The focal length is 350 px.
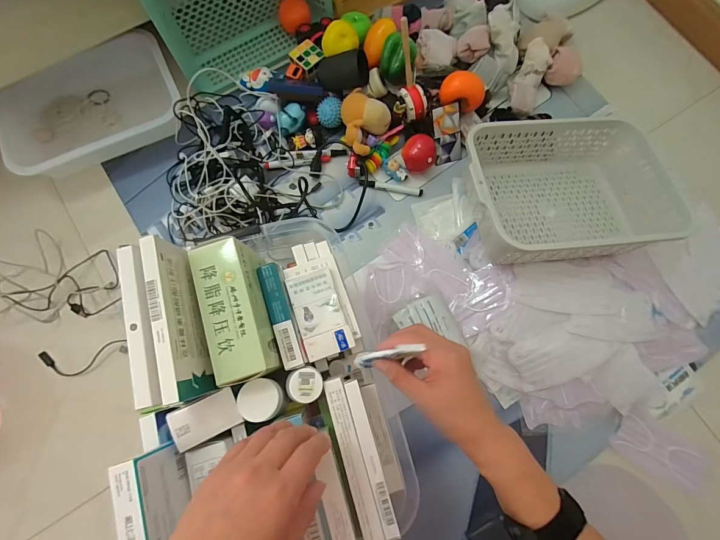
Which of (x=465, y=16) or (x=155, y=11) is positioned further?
(x=465, y=16)

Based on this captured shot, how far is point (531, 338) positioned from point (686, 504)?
39.4 centimetres

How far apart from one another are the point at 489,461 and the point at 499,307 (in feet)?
1.211

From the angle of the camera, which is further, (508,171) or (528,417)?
(508,171)

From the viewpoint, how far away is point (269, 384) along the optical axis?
14.20 inches

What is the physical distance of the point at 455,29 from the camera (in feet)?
2.503

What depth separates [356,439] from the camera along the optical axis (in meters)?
0.345

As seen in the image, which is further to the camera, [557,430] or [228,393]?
[557,430]

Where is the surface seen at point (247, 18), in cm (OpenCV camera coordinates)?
(-24.5, -54.4, 74.7)

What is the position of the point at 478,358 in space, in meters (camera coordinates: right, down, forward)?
(0.216, 0.161, 0.629)

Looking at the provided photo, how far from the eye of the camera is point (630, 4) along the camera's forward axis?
84.9 centimetres

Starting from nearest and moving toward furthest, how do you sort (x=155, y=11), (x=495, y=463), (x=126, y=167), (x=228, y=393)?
1. (x=495, y=463)
2. (x=228, y=393)
3. (x=155, y=11)
4. (x=126, y=167)

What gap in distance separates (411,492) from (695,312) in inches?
25.65

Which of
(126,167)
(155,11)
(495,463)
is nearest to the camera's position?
(495,463)

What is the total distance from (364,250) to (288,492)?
490 mm

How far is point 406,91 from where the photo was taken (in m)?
0.682

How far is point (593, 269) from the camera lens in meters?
0.631

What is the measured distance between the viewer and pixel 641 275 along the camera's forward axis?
25.31 inches

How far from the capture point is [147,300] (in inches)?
12.04

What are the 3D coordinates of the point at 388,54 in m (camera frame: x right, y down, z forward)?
(0.055, -0.419, 0.672)

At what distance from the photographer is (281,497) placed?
223 millimetres

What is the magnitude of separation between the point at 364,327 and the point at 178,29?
0.679 meters

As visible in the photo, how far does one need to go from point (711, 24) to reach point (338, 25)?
81.6 centimetres
